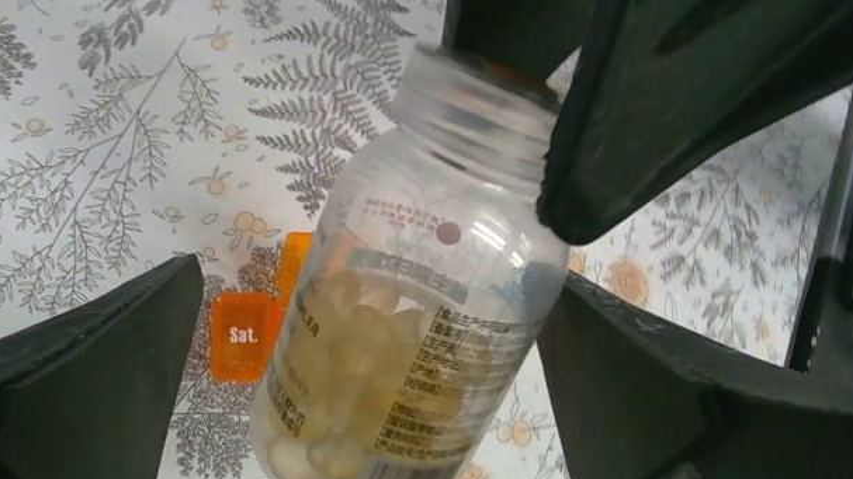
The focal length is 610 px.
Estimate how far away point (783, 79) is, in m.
0.091
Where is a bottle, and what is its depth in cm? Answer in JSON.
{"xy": [411, 319], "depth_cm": 10.2}
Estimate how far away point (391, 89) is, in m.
0.369
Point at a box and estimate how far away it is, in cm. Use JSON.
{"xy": [241, 336], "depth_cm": 27.9}
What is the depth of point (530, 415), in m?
0.326
